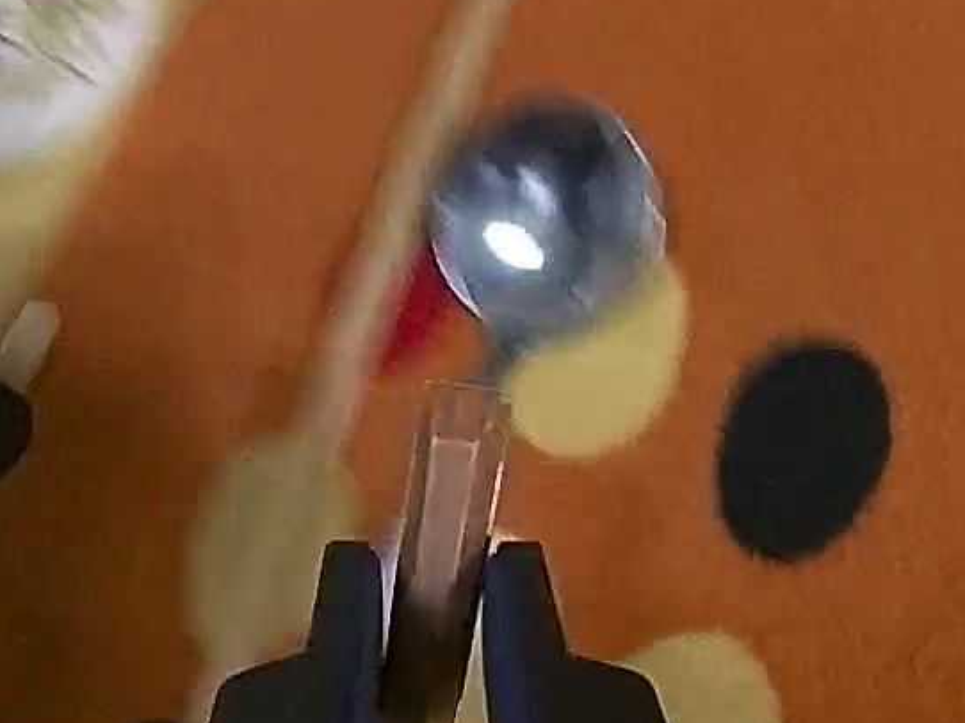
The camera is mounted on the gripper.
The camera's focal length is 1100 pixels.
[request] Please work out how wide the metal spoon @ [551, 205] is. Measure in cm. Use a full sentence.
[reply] From the image, the width of the metal spoon @ [551, 205] is estimated at 3.9 centimeters.
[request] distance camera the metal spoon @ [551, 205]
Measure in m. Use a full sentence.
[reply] The metal spoon @ [551, 205] appears at a camera distance of 0.176 meters.
